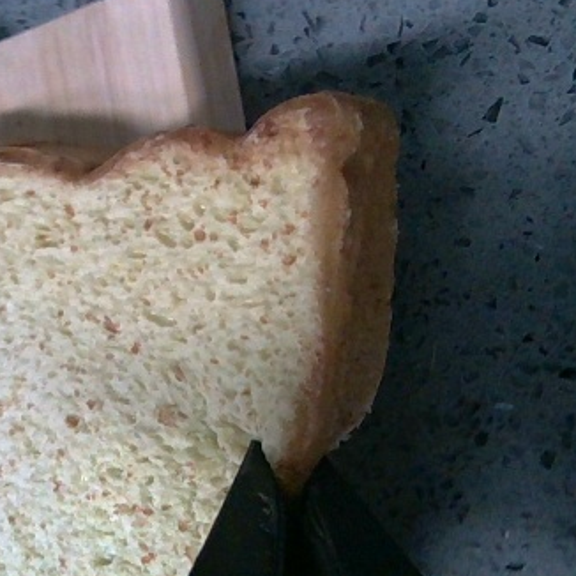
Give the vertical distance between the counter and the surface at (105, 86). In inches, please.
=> Roughly 0.6 inches
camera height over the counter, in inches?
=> Roughly 4.4 inches
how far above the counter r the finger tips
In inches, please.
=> Roughly 1.3 inches
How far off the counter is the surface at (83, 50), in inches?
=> Roughly 0.6 inches
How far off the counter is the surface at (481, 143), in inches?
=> Roughly 0.0 inches
